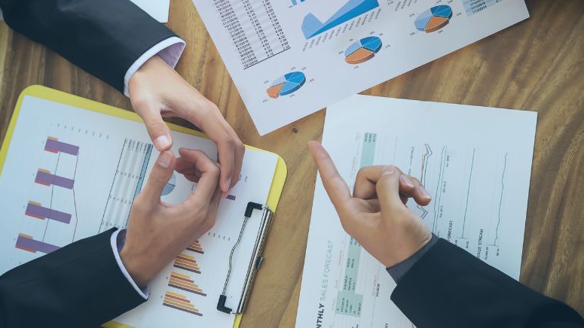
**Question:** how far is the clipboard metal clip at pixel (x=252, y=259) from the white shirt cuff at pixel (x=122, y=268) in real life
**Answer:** Looks like 13.0 centimetres.

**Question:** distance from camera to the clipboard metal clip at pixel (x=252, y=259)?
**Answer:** Depth: 71.3 centimetres.

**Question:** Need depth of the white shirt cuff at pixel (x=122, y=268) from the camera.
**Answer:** Around 70.2 centimetres.

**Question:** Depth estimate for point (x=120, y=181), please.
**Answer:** It's about 73.7 centimetres away.

